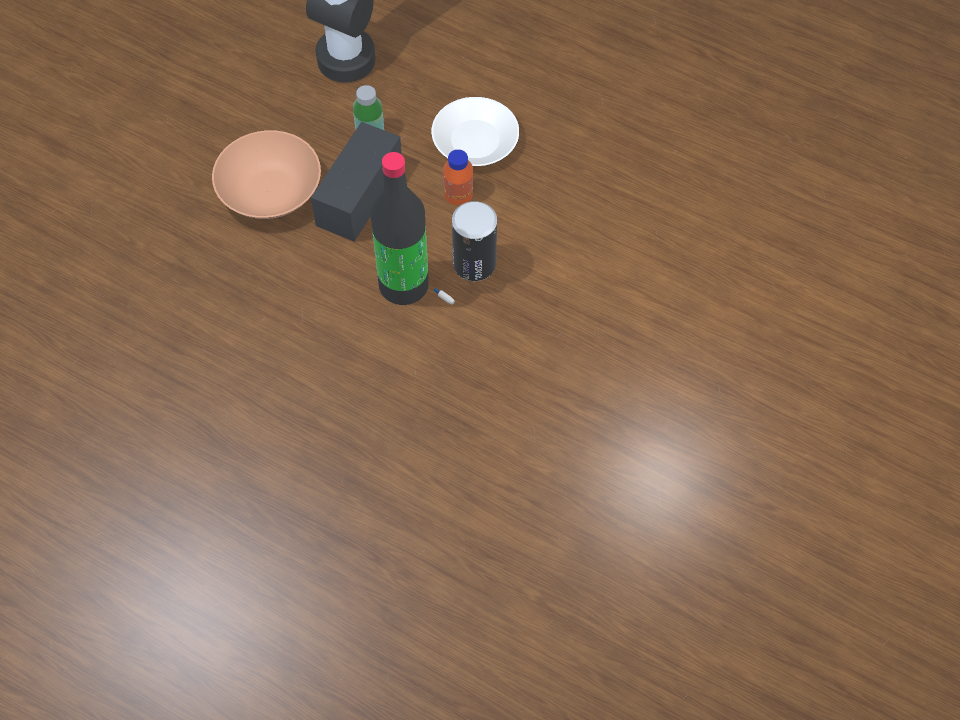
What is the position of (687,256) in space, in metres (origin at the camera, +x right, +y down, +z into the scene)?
(0.319, -0.159, 2.043)

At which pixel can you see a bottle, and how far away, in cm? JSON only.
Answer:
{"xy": [399, 236], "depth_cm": 184.0}

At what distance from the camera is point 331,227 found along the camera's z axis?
2.048 metres

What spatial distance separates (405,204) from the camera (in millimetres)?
1812

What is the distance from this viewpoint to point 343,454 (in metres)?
1.877

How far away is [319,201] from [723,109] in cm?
69.0

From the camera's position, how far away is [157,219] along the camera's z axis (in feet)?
6.800

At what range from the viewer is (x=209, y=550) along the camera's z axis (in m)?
1.806

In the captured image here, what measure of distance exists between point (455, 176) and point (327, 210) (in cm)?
20.1

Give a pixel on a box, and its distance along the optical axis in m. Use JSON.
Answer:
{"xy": [353, 182], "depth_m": 2.015}

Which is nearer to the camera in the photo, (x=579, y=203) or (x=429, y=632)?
(x=429, y=632)

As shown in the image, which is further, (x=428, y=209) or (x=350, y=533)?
(x=428, y=209)

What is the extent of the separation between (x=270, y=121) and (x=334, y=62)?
14.4 cm

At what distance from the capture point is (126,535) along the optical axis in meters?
1.816

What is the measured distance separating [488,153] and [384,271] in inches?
12.74

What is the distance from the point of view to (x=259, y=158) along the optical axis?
2.115m

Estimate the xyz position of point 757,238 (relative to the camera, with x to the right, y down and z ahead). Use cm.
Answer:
(43.0, -18.8, 206.0)

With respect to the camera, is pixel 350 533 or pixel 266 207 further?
pixel 266 207

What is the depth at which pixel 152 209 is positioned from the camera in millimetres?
2082
